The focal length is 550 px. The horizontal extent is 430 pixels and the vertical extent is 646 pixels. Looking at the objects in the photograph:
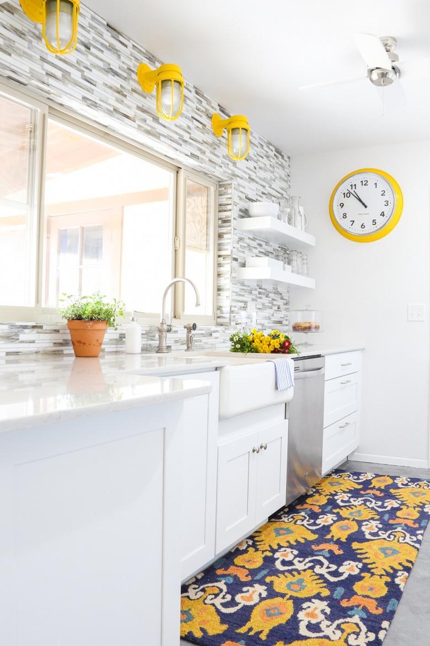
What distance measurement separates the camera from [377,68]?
2.81 meters

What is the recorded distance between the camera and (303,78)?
10.3 feet

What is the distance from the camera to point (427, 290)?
412 cm

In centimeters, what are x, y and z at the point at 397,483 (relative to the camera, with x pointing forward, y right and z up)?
(364, 121, -107)

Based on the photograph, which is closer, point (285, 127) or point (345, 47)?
point (345, 47)

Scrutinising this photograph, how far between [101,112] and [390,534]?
246 cm

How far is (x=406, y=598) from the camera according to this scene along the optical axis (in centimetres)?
208

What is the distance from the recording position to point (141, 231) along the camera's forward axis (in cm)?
317

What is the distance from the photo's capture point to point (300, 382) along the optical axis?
3057mm

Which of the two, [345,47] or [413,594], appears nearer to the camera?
[413,594]

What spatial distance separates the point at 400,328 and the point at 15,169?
3.05 m

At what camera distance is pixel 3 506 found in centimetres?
96

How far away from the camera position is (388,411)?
4.22 m

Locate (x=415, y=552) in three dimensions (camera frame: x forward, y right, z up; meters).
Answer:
(2.49, 0.92, -1.05)

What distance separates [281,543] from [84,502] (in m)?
1.69

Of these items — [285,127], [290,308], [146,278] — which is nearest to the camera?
[146,278]

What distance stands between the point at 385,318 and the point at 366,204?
91cm

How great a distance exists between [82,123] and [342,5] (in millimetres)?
1285

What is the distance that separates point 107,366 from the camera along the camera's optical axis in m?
1.94

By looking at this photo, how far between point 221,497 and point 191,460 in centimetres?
32

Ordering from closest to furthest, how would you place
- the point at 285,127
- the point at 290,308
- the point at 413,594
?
1. the point at 413,594
2. the point at 285,127
3. the point at 290,308

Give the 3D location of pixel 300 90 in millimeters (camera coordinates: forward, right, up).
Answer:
(2912, 453, 1236)

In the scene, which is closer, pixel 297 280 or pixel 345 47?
pixel 345 47
